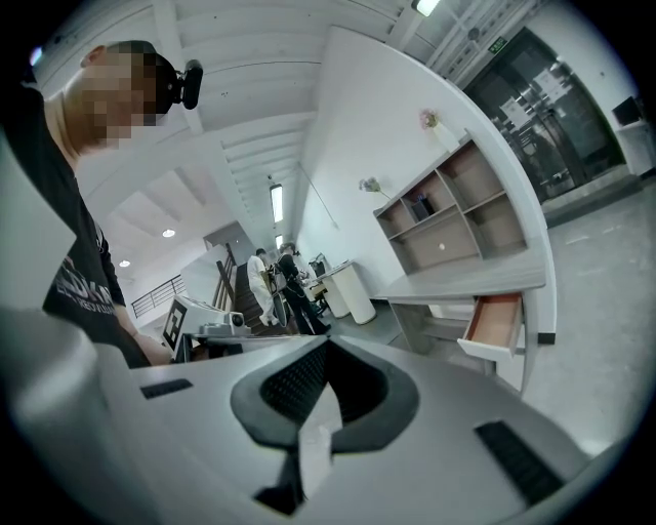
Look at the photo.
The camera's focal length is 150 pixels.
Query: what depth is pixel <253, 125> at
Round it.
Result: 1.3 metres
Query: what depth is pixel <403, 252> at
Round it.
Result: 1.1 metres
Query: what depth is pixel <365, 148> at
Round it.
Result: 1.1 metres
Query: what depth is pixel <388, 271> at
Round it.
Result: 1.5 metres
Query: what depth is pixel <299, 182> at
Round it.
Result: 2.6 metres
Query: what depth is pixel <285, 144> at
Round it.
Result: 1.8 metres
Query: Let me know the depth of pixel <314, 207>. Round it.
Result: 2.5 metres
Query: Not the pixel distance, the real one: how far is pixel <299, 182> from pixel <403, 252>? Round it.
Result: 2.2 metres
